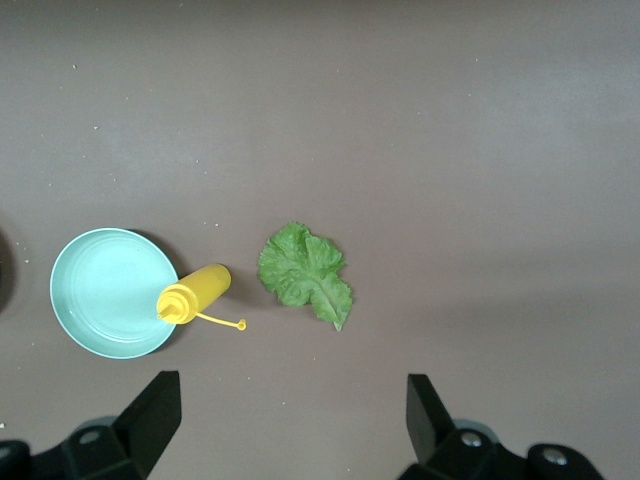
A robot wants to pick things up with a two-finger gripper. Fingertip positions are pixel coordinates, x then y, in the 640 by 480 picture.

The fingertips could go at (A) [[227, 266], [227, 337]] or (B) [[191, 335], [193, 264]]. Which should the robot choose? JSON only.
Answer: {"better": "B", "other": "misses"}

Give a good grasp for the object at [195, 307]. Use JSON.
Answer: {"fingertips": [[184, 262], [189, 335]]}

